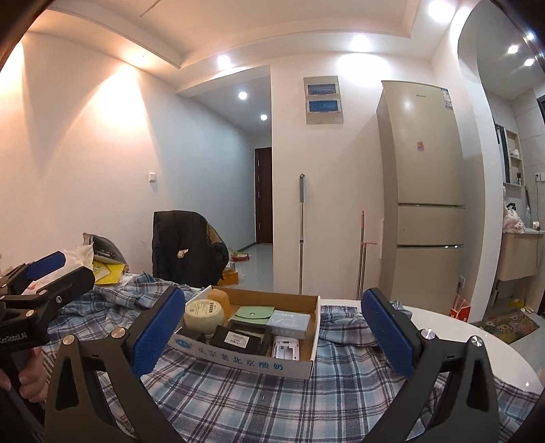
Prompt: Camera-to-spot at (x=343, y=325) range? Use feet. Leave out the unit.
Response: 1.0

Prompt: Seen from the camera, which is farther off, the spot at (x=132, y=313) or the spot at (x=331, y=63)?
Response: spot at (x=331, y=63)

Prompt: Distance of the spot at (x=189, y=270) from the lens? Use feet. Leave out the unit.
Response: 4.9

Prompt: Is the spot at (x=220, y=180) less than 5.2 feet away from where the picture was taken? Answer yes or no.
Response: no

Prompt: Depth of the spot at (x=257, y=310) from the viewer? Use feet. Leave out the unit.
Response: 1.2

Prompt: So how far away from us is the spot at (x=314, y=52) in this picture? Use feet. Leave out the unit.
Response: 4.9

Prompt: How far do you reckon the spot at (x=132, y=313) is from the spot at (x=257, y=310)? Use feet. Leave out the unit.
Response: 0.9

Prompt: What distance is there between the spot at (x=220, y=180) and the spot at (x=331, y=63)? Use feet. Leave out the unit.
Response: 8.0

